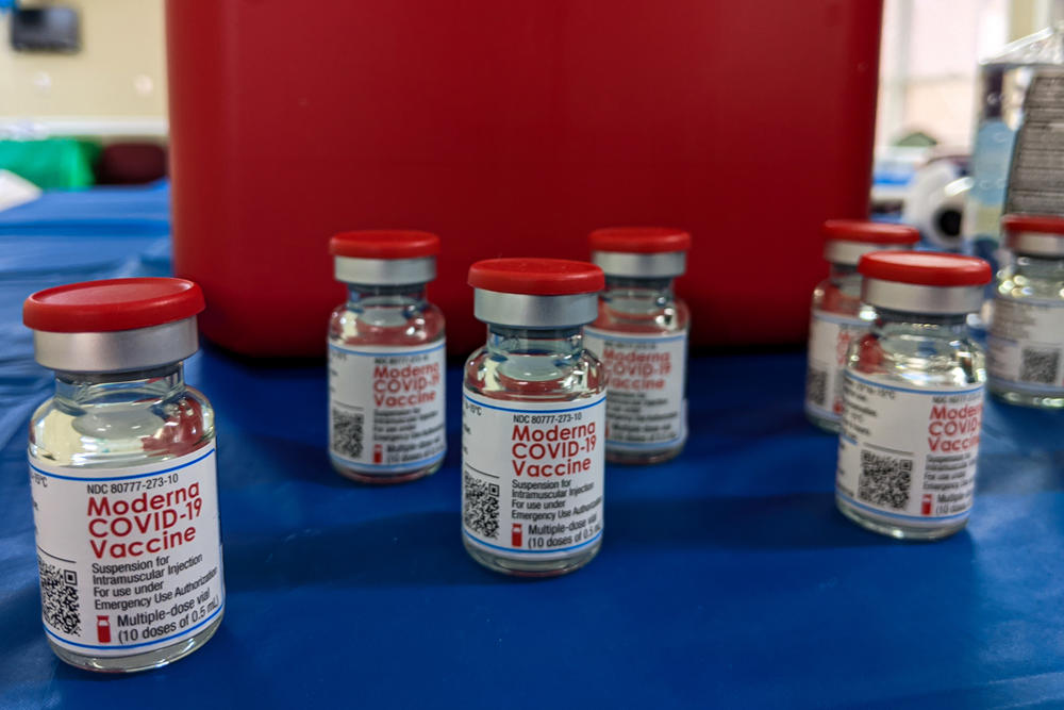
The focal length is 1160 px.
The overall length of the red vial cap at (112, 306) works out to 21 mm.
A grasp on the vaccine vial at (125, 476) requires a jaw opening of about 22 mm.
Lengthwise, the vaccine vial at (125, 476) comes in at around 48 mm.
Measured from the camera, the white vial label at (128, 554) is 141 mm away.
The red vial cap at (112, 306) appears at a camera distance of 136 mm.
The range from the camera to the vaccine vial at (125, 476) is 140 mm.
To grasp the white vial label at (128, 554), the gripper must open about 26 mm.
